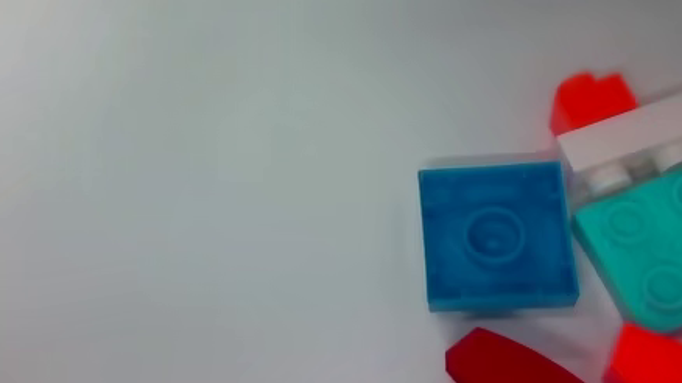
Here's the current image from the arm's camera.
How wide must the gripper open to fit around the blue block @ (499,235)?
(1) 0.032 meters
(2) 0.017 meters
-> (1)
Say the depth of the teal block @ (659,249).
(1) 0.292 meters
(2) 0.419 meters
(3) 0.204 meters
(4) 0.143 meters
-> (3)
